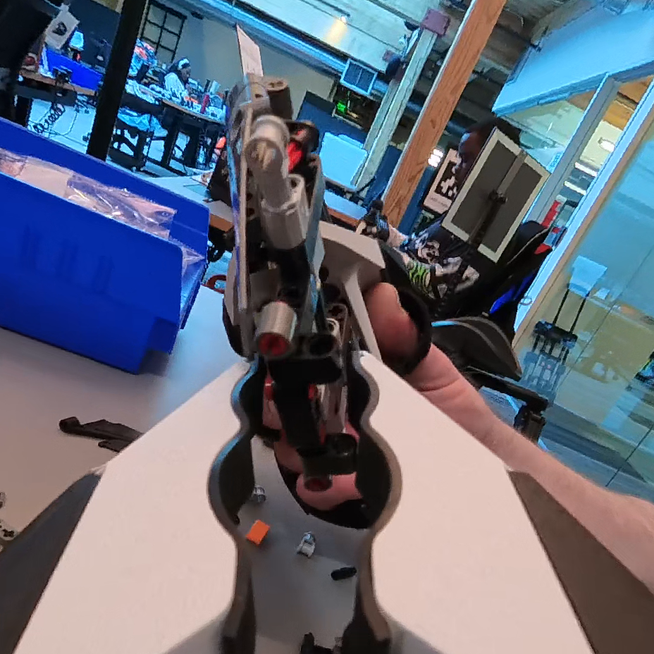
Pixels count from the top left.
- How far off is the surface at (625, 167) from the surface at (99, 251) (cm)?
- 441.4 cm
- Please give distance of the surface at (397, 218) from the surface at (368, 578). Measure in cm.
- It comes to 410.5 cm.
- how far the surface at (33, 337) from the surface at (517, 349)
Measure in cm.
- 428.4 cm
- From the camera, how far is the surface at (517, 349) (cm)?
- Approximately 435.0 cm.
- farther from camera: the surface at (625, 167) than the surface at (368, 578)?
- yes
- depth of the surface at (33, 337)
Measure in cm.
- Roughly 39.3 cm.
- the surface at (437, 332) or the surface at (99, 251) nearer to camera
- the surface at (99, 251)
